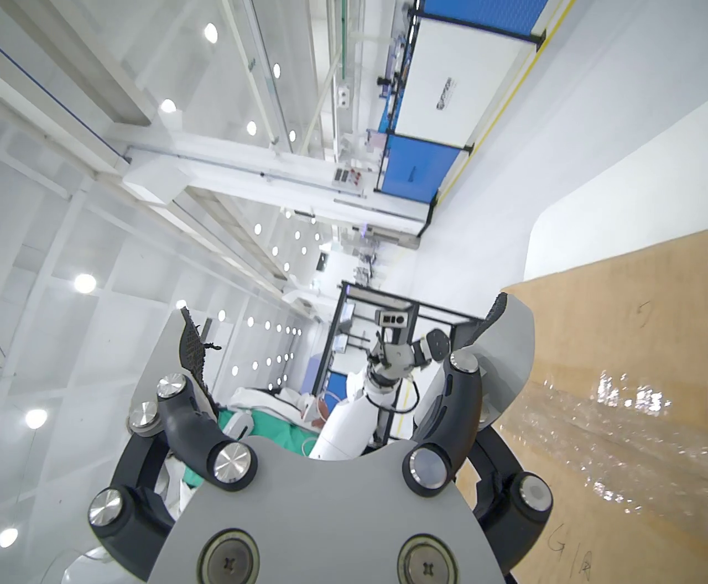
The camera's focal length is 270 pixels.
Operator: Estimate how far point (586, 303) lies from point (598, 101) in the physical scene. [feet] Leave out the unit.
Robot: 6.1
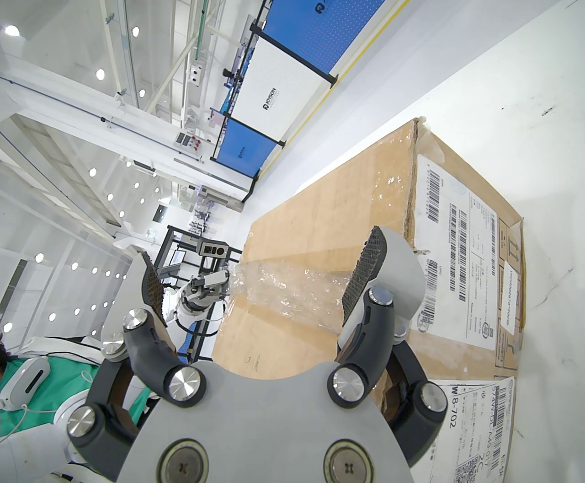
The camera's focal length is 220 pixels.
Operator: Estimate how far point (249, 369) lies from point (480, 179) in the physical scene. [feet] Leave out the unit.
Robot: 0.9
